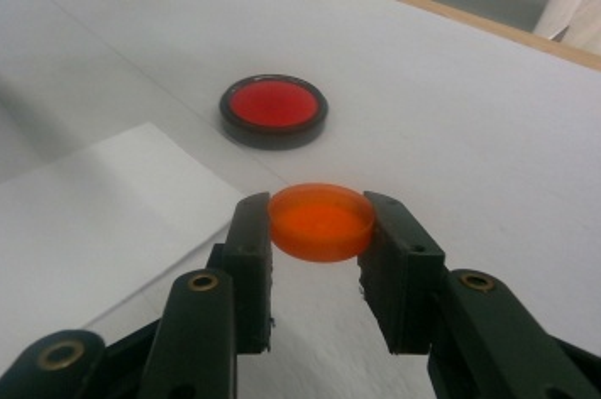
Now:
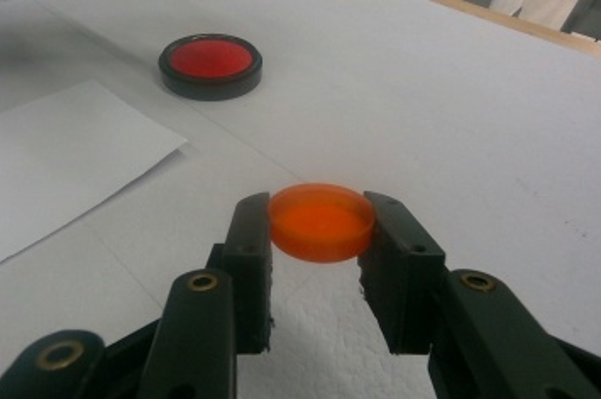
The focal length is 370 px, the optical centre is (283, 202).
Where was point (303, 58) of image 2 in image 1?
[366, 102]
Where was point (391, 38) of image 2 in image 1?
[458, 80]
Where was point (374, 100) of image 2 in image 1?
[447, 155]
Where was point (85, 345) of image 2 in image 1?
on the gripper
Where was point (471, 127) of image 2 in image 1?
[557, 192]
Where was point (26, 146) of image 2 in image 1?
[85, 198]
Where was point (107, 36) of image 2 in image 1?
[164, 72]
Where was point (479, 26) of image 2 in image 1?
[552, 67]
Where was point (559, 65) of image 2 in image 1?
out of view
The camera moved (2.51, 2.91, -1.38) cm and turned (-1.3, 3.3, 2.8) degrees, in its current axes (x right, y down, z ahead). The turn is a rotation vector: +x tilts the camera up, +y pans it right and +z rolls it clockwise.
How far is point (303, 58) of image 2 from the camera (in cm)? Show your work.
Same point in image 1: (366, 102)
Lens distortion: small
Without the rotation = (366, 102) rotated by (1.3, -3.3, -2.8) degrees = (339, 91)
Shift in x = 339 − 303 = 36 px
Pixels from centre = 339 − 283 = 56 px
Depth = (focal length × move right − pixels from centre × move ahead) ÷ shift = (370 × 2.51 − 56 × (-1.38)) ÷ 36 = (928.7 − (-77.28)) ÷ 36 = 1005.98 ÷ 36 = 27.9 cm
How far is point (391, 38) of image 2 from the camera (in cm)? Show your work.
Same point in image 1: (458, 80)
Lens distortion: small
Without the rotation = (458, 80) rotated by (1.3, -3.3, -2.8) degrees = (428, 66)
Shift in x = 428 − 391 = 37 px
Pixels from centre = 428 − 283 = 145 px
Depth = (focal length × move right − pixels from centre × move ahead) ÷ shift = (370 × 2.51 − 145 × (-1.38)) ÷ 37 = (928.7 − (-200.1)) ÷ 37 = 1128.8 ÷ 37 = 30.5 cm
